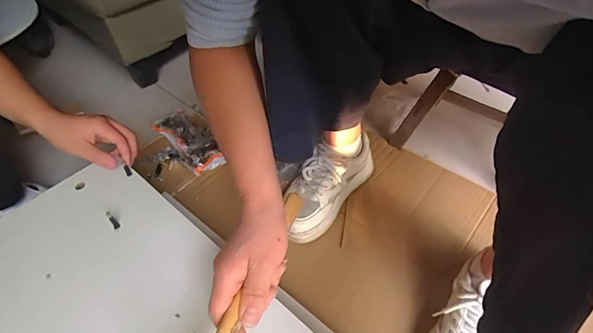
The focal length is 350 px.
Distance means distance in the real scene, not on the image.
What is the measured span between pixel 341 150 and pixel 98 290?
0.406 m

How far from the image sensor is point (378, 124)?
0.821 m

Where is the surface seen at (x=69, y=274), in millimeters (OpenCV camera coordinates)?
(-301, 144, 458)

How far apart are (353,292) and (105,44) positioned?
934 mm

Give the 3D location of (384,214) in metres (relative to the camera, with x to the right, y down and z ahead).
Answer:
(0.163, 0.088, 0.636)

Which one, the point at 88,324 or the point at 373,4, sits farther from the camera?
the point at 88,324

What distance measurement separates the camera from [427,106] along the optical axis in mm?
672

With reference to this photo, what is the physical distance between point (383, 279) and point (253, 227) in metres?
0.317

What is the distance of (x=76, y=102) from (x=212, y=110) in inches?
42.84

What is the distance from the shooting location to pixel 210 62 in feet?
1.220

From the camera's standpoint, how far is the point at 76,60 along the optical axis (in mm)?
1254

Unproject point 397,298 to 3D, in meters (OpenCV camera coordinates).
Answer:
(0.156, 0.205, 0.536)

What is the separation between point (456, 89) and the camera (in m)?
0.643

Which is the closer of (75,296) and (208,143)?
(75,296)

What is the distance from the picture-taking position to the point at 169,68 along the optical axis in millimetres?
1053

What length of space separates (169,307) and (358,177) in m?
0.392

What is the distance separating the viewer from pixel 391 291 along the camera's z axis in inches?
21.34

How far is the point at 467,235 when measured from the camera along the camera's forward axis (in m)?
0.607

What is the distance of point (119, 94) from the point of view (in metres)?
1.405

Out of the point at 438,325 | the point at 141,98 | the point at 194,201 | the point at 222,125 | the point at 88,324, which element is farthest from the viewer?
the point at 141,98

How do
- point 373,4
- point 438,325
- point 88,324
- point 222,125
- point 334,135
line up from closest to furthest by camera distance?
point 373,4, point 222,125, point 88,324, point 438,325, point 334,135

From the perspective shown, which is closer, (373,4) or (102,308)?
(373,4)

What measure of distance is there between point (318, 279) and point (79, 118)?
459 mm
